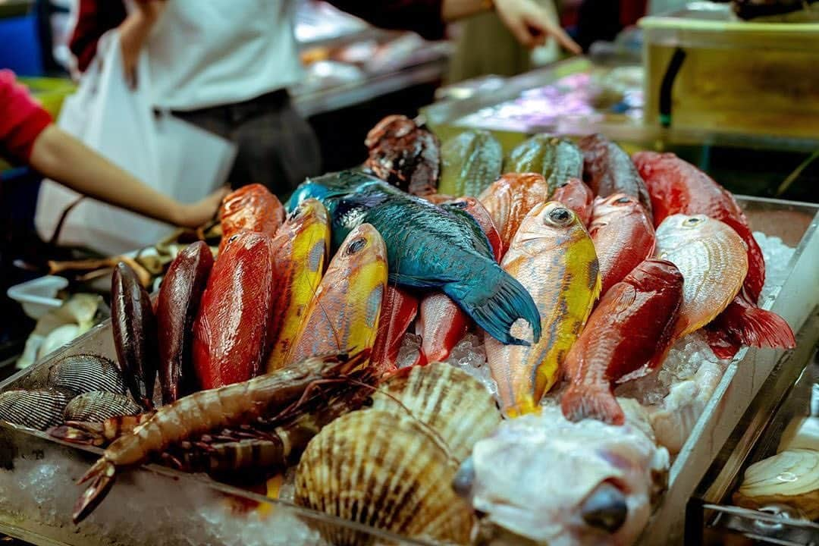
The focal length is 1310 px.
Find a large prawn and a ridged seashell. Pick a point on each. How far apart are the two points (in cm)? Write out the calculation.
Large prawn: at (219, 415), depth ≈ 93.8 cm
Ridged seashell: at (443, 403), depth ≈ 93.1 cm
Offset across the image ≈ 16.0 cm
Depth offset = 93.8 − 93.1 = 0.7 cm
Distance = √(offset across the image² + depth offset²) = √(16.0² + 0.7²) = 16.0 cm
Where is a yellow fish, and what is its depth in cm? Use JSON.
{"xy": [555, 298], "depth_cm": 102.2}
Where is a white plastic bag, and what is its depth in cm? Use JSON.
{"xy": [131, 151], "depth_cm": 207.3}
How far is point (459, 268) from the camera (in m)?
1.03
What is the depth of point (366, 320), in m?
1.02
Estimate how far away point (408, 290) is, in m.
1.07
